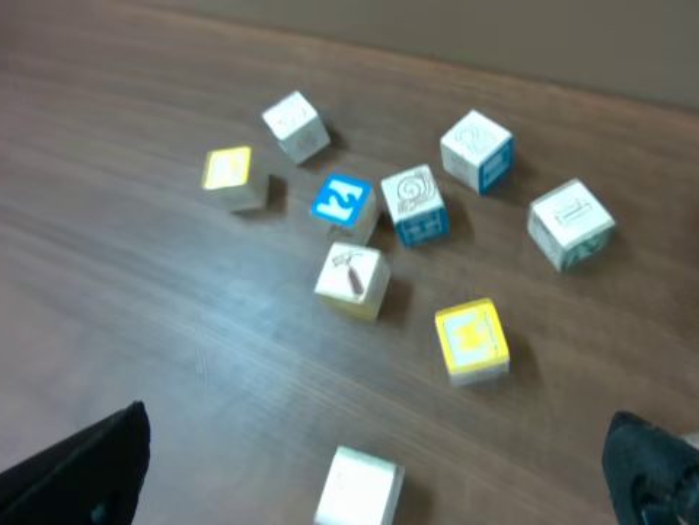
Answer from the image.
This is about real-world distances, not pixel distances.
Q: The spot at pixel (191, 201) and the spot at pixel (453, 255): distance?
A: 19.3 cm.
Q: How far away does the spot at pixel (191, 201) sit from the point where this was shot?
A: 34.8 cm.
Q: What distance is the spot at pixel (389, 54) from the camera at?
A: 36.0 cm.
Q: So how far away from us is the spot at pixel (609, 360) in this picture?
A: 23.3 cm.
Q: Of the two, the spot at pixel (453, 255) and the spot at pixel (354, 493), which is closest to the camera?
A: The spot at pixel (354, 493).
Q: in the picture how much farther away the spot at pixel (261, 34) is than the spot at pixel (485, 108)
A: 9.0 cm.
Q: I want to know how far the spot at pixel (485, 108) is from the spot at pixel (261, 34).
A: 21.1 cm.
